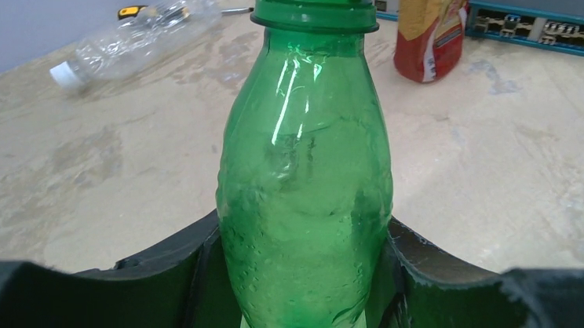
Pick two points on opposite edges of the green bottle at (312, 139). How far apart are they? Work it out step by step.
Real size ≈ 4.5 cm
Endpoints: (224, 139), (387, 139)
Size in the image = 387 - 224 = 163 px
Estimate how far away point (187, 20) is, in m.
0.462
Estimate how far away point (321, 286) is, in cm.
9.0
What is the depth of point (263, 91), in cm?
8.3
